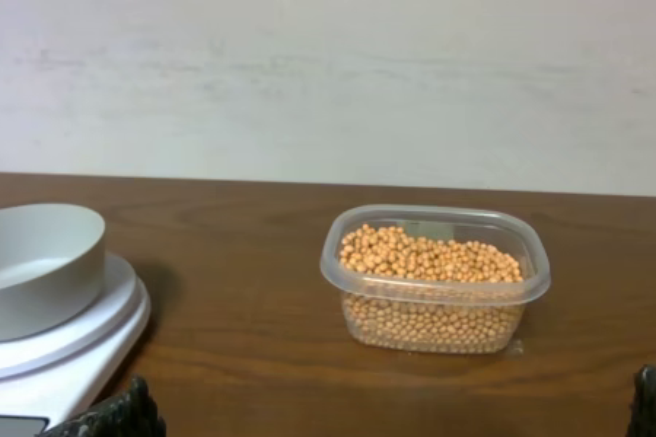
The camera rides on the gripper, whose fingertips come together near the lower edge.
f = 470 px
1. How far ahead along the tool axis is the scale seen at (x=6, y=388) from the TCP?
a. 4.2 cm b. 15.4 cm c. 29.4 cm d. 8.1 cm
b
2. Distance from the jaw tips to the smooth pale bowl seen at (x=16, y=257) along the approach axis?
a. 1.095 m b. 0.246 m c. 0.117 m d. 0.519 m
b
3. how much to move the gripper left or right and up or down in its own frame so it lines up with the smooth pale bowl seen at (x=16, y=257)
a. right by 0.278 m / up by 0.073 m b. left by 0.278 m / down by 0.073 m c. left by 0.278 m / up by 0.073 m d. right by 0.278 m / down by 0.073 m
b
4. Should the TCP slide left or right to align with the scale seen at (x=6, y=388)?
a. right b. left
b
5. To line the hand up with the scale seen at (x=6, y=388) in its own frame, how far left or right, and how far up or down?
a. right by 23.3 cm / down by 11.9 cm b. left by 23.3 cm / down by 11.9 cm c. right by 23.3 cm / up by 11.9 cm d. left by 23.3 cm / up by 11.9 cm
b
